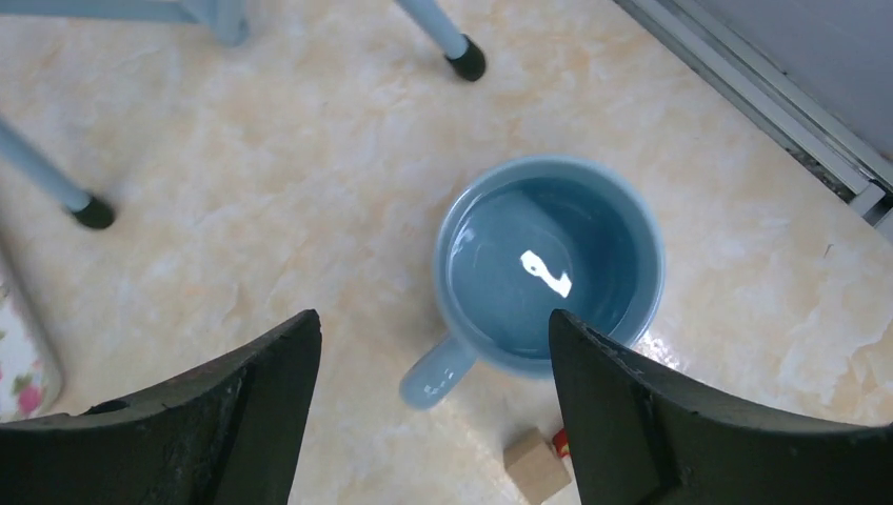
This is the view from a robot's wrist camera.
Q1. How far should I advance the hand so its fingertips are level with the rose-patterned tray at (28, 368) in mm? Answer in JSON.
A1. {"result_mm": 48}

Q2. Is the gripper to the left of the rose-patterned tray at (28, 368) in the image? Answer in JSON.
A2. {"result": false}

